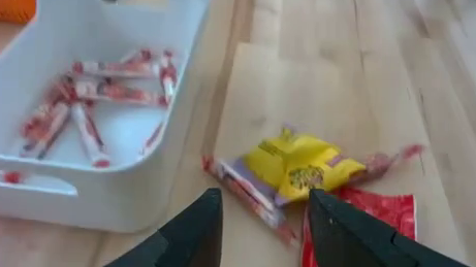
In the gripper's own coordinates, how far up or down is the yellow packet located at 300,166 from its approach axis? 3.7 cm down.
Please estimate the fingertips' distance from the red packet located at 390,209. 15.4 cm.
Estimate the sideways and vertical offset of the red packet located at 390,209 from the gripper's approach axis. 9.5 cm right and 6.5 cm down.
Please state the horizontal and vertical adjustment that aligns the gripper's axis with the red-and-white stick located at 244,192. 0.5 cm left and 5.3 cm down.
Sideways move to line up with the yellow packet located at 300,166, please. 3.4 cm right.
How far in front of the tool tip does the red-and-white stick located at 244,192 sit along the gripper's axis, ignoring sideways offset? 10.6 cm.
